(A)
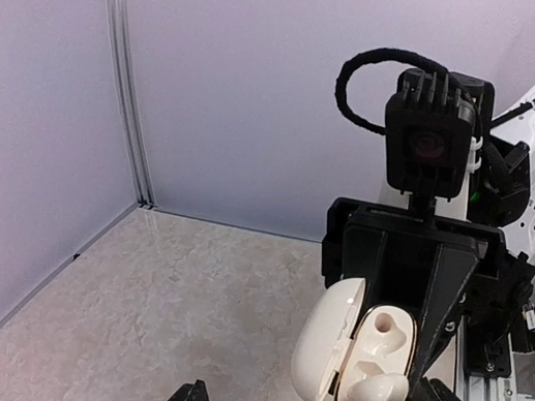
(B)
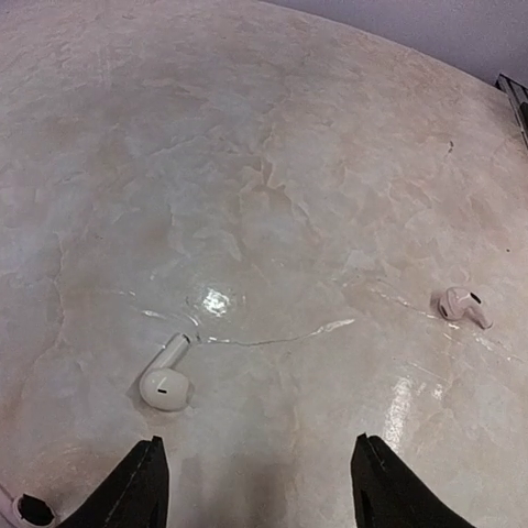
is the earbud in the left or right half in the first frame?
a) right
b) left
a)
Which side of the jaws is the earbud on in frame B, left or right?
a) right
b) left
b)
